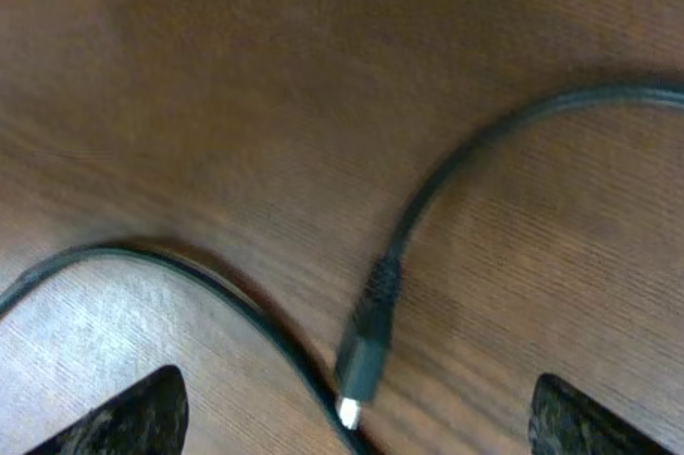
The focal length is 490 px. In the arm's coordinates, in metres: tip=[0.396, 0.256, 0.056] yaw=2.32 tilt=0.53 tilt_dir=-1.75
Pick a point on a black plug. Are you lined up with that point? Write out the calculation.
Black plug: at (363, 346)
Going straight down, the gripper lands at: (427, 331)
Error right in the picture: about -0.015 m
Error up in the picture: about -0.002 m
Picture right, in the arm's axes = (cos(yaw), sin(yaw)) = (cos(2.32), sin(2.32)) = (-0.681, 0.732)
Picture up, in the arm's axes = (-sin(yaw), cos(yaw)) = (-0.732, -0.681)
Move = error right * picture right + error up * picture up = -0.015 * (-0.681, 0.732) + (-0.002) * (-0.732, -0.681) = (0.012, -0.010) m
New position = tip + move = (0.396, 0.256) + (0.012, -0.010) = (0.408, 0.246) m
Length of the move = sqrt(0.012^2 + (-0.010)^2) = 0.016 m
Lined up (within 0.02 m)? 0.016 < 0.02, so yes
